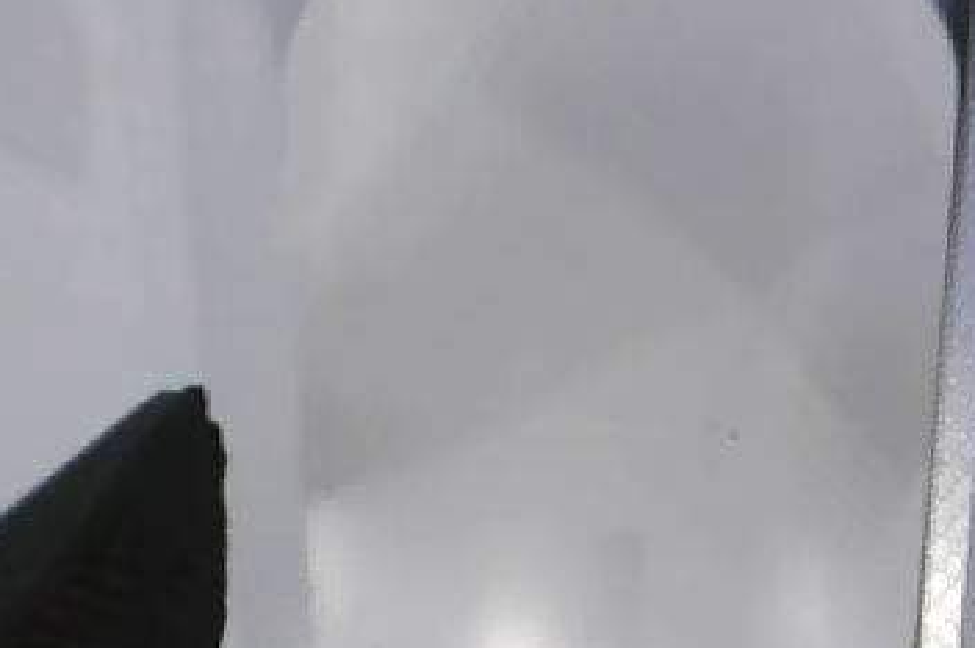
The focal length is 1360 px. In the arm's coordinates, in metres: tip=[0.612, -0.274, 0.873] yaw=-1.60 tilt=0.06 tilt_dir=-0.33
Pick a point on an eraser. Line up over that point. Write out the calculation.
Eraser: pixel (610, 211)
Spot straight below the gripper: (598, 409)
Error right in the picture: about 0.001 m
Error up in the picture: about 0.021 m
Picture right, in the arm's axes = (cos(yaw), sin(yaw)) = (cos(-1.60), sin(-1.60)) = (-0.029, -1.000)
Picture up, in the arm's axes = (-sin(yaw), cos(yaw)) = (1.000, -0.029)
Move = error right * picture right + error up * picture up = 0.001 * (-0.029, -1.000) + 0.021 * (1.000, -0.029) = (0.021, -0.002) m
New position = tip + move = (0.612, -0.274) + (0.021, -0.002) = (0.633, -0.276) m
Length of the move = sqrt(0.021^2 + (-0.002)^2) = 0.021 m
Already lined up (within 0.02 m)? 0.021 >= 0.02, so no
